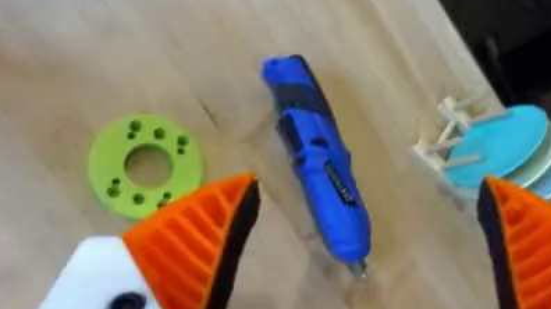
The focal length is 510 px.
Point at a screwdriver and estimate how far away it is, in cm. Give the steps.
Pixel: (316, 171)
Opposite edges: (282, 58), (364, 271)
Apparent size = sqrt((364 - 282)**2 + (271 - 58)**2) = 228 px
Actual size ~ 21.9 cm
Distance from the camera = focal length * actual size / apparent size = 510 * 21.9 / 228 = 49.0 cm
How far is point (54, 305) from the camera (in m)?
0.131
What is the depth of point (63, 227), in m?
0.408
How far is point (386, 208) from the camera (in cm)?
54.4
